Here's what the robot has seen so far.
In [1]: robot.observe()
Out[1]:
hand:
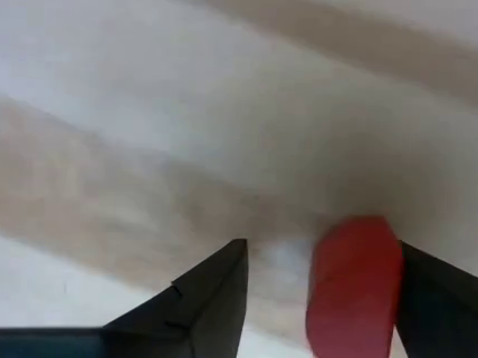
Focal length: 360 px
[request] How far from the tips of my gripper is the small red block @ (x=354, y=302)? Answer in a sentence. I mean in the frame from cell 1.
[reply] The fingertips are 24 mm from the small red block @ (x=354, y=302).
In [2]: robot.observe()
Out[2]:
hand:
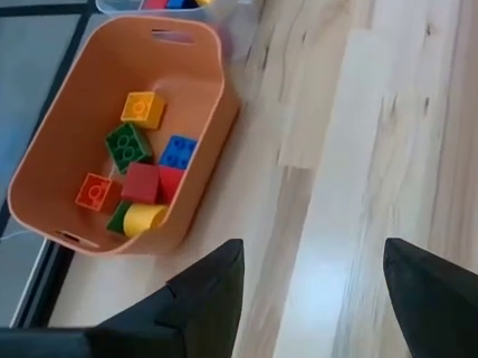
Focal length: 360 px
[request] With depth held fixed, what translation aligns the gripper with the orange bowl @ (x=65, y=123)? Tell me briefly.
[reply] Just 208 mm left and 4 mm up.
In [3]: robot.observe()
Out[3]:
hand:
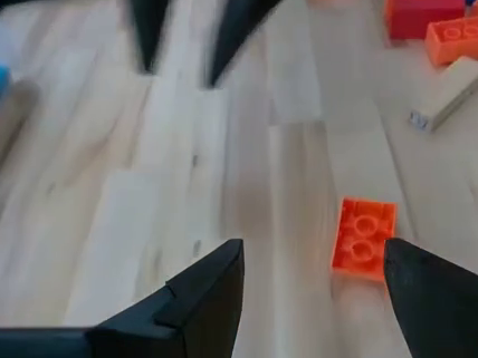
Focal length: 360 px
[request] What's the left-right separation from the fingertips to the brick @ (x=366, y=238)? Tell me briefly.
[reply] Around 38 mm right.
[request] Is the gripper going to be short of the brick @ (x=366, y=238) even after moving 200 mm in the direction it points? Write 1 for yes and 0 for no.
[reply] 0
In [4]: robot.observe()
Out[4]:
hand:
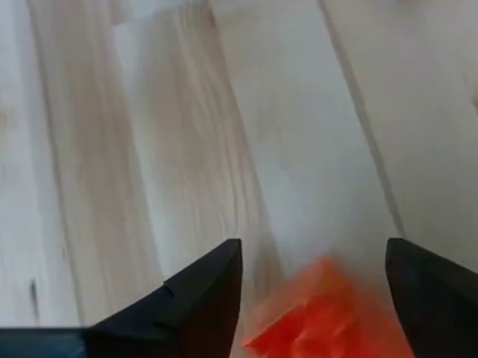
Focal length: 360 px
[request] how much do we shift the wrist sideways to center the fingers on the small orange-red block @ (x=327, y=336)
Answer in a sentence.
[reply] It comes to 6 mm right.
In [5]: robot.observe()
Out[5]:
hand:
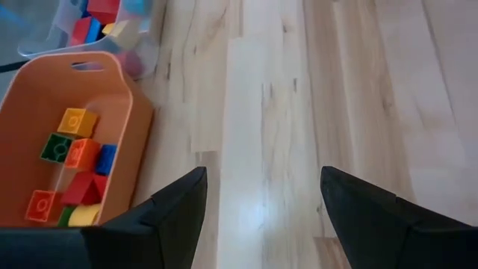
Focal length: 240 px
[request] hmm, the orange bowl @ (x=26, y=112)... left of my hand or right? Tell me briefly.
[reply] Easy: left.
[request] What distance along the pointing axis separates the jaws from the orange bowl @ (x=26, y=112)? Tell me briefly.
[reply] 169 mm forward.
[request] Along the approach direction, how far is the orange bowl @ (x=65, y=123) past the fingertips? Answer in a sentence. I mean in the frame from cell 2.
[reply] That'd be 235 mm.
